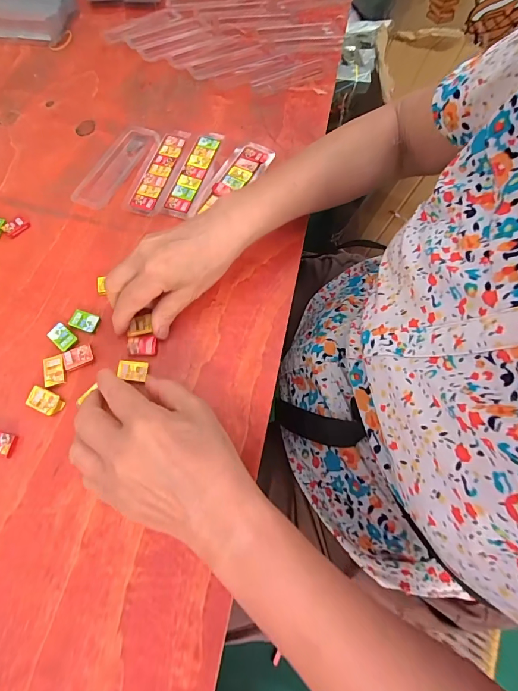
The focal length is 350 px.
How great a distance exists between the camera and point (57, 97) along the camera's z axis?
0.388 metres

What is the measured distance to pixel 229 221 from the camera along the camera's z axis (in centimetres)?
27.5

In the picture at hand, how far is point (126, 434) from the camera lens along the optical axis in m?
0.227

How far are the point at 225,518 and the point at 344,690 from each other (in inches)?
3.60

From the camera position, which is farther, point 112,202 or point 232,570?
point 112,202

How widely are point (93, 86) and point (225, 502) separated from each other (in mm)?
530

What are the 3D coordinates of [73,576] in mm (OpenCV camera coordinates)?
(-132, 151, 266)

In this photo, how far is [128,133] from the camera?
37.9 cm

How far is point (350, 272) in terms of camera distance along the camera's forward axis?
0.472m

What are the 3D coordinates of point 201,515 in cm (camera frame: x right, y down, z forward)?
(-3.8, 9.2, 23.0)

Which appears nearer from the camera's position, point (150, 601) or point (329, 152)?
point (150, 601)

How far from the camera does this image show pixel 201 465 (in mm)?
231

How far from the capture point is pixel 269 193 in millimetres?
283

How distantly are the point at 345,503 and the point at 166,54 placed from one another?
23.93 inches

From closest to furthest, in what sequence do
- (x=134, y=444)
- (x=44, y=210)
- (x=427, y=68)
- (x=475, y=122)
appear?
1. (x=134, y=444)
2. (x=475, y=122)
3. (x=44, y=210)
4. (x=427, y=68)

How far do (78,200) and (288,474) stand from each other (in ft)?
1.199

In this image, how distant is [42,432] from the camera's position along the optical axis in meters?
0.283

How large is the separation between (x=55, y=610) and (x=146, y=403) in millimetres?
149

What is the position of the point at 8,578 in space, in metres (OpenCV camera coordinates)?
(-0.175, 0.152, 0.256)

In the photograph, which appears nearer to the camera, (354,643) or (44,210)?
(354,643)

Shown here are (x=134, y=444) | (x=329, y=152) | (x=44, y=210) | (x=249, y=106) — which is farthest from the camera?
(x=249, y=106)

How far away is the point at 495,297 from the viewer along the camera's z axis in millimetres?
220

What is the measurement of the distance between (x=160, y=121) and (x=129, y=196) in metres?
0.138
